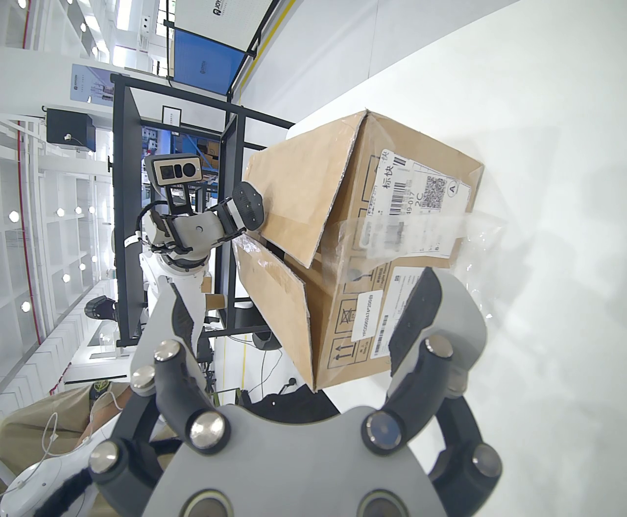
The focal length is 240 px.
What distance is the box near column 404, row 200 from the camera at?
1) 204 millimeters 2) 102 millimeters
Answer: 1
What distance is the spot at pixel column 387, row 211 from the camera at?
1) 293 millimeters 2) 199 millimeters
Answer: 2
What distance is the spot at pixel column 431, row 183 from the camera at?
1) 212 millimeters 2) 346 millimeters 3) 130 millimeters 4) 80 millimeters
Answer: 1
What distance is the spot at pixel column 373, row 367 from the camera at?
1) 122 millimeters 2) 1091 millimeters 3) 254 millimeters 4) 526 millimeters
Answer: 3
What distance is the spot at pixel column 532, row 139 from the camera at?
1) 44 millimeters 2) 94 millimeters 3) 441 millimeters 4) 204 millimeters
Answer: 4
